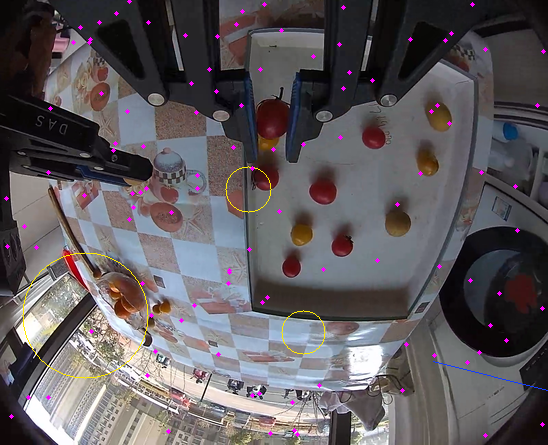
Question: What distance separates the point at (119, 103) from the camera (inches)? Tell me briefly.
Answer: Estimated at 7.5 inches.

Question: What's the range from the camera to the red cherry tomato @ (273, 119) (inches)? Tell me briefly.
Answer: Looks like 4.4 inches.

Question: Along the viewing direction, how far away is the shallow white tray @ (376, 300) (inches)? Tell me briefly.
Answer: Maybe 9.4 inches.

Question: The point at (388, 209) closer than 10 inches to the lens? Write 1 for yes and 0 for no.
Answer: 1

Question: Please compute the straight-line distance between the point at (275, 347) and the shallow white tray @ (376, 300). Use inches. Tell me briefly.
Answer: Roughly 8.1 inches in a straight line.

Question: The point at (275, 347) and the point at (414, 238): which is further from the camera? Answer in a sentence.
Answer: The point at (275, 347) is deeper.

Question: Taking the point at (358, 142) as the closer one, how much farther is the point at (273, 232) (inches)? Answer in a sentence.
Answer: The gap is 2.1 inches.

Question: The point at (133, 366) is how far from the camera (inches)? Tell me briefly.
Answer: About 82.8 inches.

